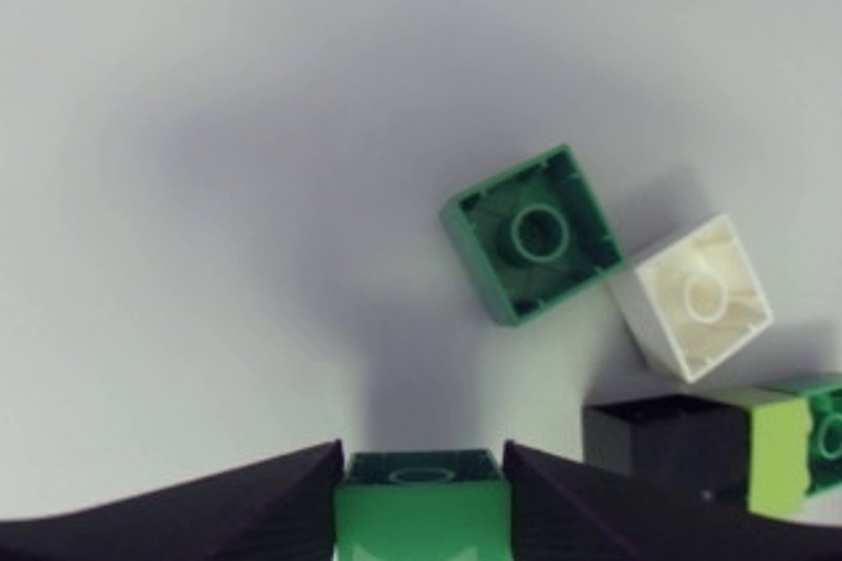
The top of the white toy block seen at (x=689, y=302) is 2 centimeters above the table.
